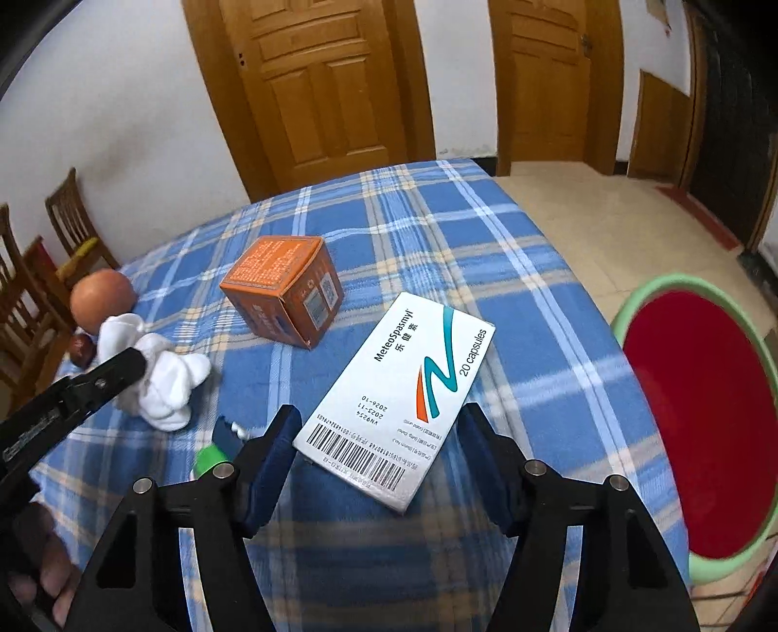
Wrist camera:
Q: Set the gripper width for the white medicine box: how wide is it? A rough figure will do. Tell me briefly.
A: The white medicine box: about 5 cm.
Q: What's the depth to the white medicine box? A rough figure will do. Tell me briefly.
A: 11 cm.
Q: How far does the white medicine box at (x=404, y=384) sit from the orange carton at (x=282, y=292)? A rough figure will do. Answer in a sentence.
A: I get 7 cm.
Q: So how far away from us is the orange carton in this picture? A rough figure will do. Tell me briefly.
A: About 13 cm.
